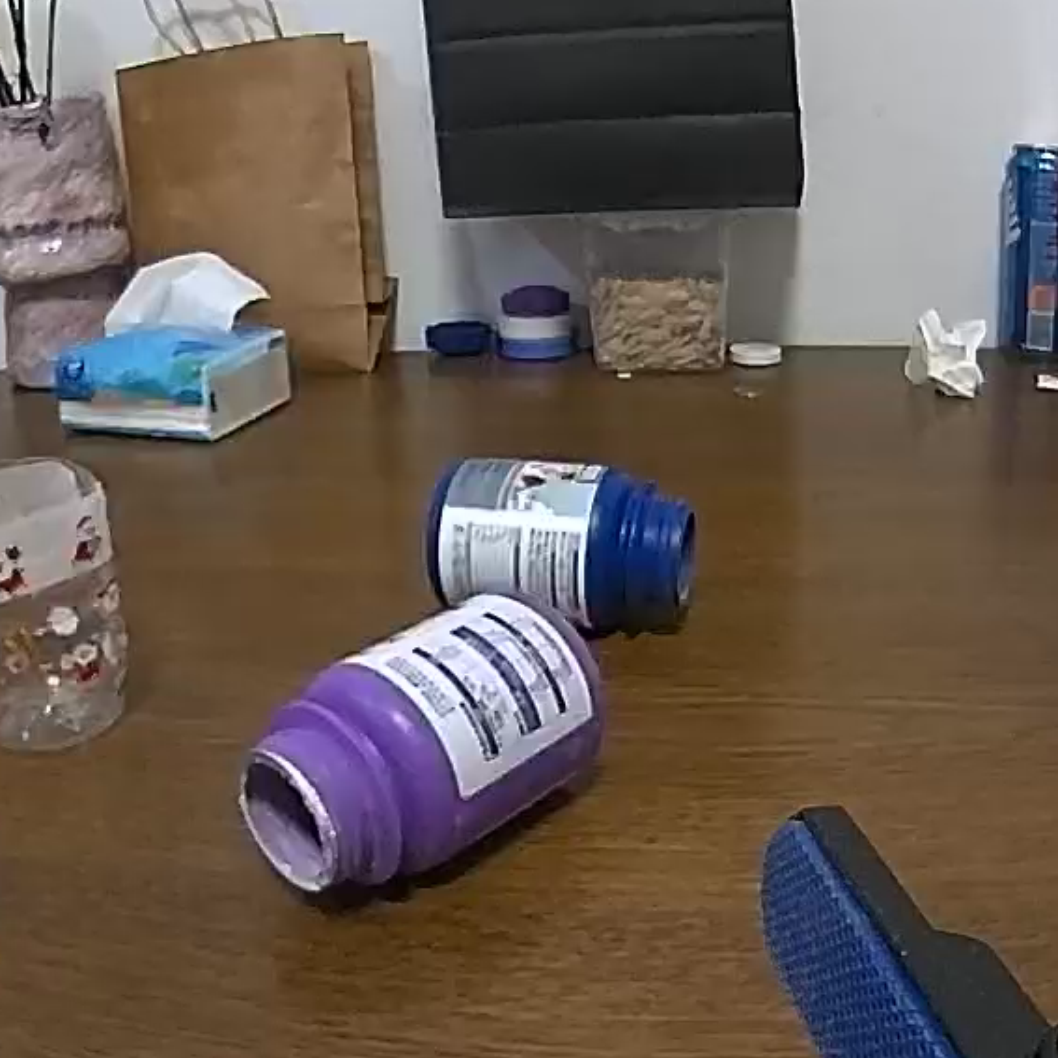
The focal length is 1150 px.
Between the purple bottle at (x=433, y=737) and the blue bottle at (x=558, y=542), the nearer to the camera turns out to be the purple bottle.
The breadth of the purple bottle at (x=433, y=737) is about 2.5 inches.
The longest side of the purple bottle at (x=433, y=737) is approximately 4.3 inches.
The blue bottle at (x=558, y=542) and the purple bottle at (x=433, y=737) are 5.7 inches apart.
